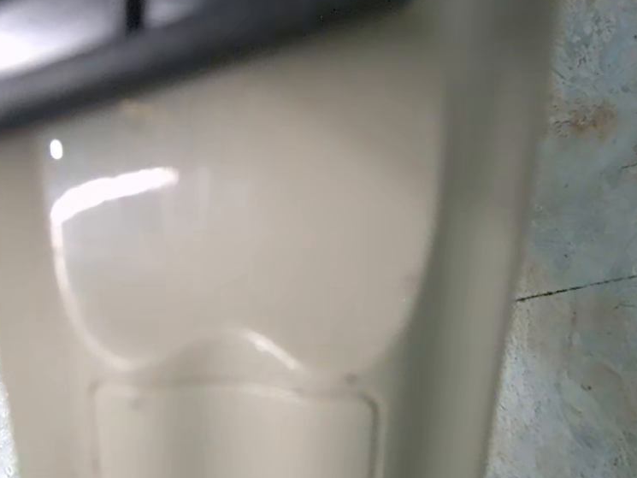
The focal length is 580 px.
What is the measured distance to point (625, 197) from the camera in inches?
7.34

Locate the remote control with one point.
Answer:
(243, 238)

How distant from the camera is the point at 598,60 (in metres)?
0.198

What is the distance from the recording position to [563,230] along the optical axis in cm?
18.7

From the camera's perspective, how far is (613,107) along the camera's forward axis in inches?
7.61

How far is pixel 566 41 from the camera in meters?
0.201
